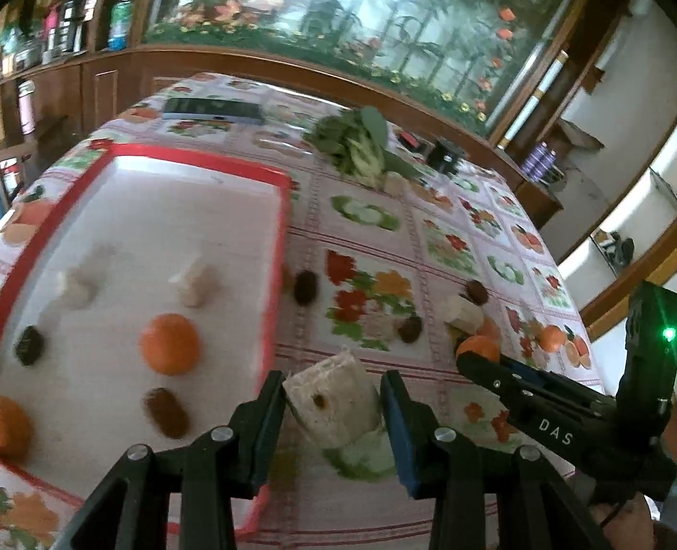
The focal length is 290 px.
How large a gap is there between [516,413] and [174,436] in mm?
180

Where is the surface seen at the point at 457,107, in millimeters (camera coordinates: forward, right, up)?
(1184, 578, 830)

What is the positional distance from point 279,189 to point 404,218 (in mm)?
163

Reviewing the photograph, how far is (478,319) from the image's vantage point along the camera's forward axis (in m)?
0.259

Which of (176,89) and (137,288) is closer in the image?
(137,288)

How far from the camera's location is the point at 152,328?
0.450ft

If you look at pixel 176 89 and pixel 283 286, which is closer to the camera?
pixel 283 286

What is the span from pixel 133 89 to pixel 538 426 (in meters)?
1.590

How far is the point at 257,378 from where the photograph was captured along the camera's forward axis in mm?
169

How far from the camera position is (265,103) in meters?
0.459

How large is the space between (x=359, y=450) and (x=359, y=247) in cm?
18.7

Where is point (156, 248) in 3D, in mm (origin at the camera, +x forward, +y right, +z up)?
(198, -142, 24)

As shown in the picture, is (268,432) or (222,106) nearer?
(268,432)

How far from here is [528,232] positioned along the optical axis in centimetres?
51.8

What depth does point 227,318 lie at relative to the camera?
18.7 centimetres

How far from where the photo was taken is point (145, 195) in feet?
0.745

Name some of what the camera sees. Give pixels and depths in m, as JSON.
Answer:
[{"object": "bench", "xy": [432, 222], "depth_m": 0.382}, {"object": "pale chunk", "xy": [331, 405], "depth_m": 0.090}, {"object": "phone", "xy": [212, 109], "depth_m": 0.369}, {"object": "red tray", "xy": [284, 222], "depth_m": 0.225}]

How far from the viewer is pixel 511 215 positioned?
0.542m
